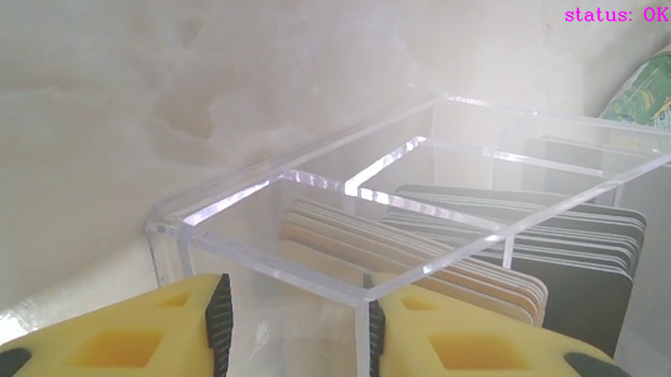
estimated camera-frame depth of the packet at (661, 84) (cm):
22.6
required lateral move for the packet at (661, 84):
right
